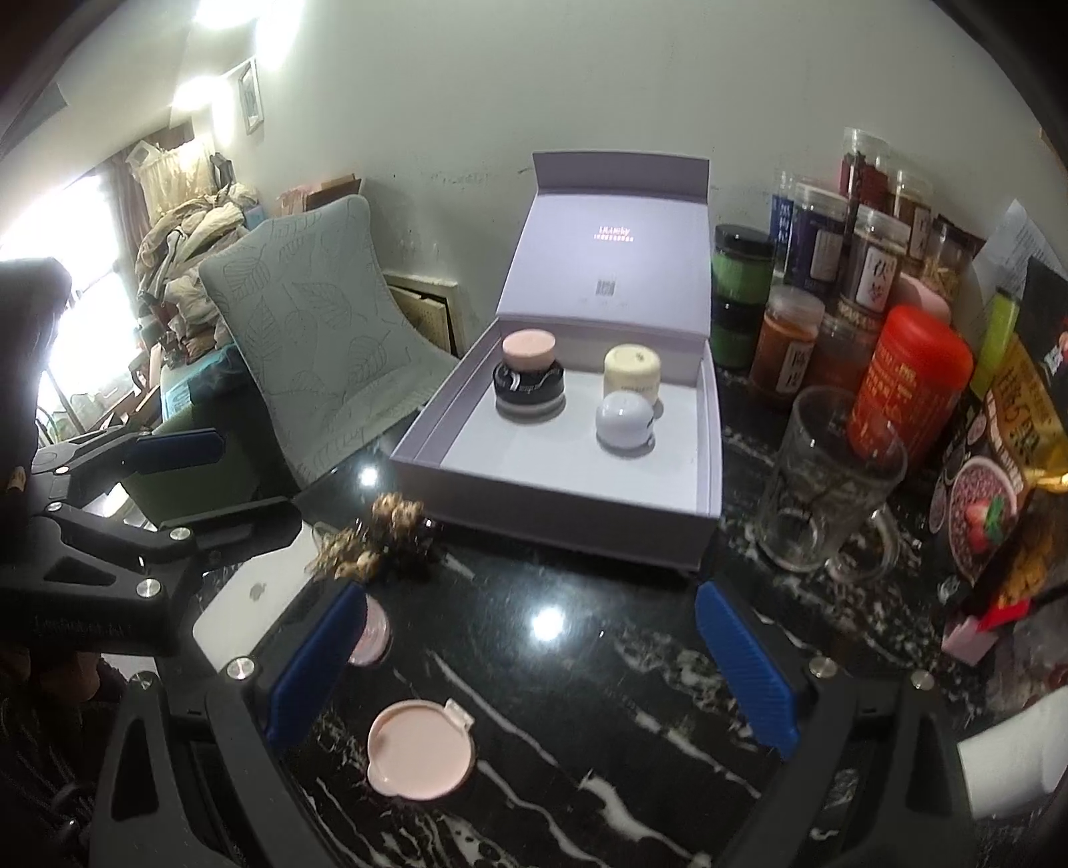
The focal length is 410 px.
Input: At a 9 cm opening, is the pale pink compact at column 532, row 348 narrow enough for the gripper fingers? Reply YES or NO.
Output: YES
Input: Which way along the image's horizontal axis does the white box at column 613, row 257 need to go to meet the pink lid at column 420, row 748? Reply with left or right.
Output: left
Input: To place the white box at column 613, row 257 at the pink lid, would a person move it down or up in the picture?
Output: down
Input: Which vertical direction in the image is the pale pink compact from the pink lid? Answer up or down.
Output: up
